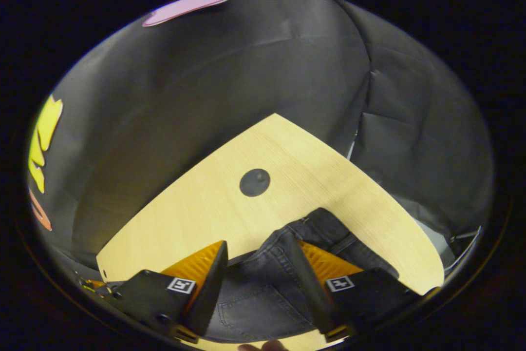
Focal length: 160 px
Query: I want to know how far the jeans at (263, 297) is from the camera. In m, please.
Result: 0.132 meters
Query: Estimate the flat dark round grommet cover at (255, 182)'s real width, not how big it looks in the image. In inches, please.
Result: 2.1 inches
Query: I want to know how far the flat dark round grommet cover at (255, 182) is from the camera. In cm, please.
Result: 26.0 centimeters
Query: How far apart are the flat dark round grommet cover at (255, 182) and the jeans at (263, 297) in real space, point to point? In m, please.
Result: 0.198 meters
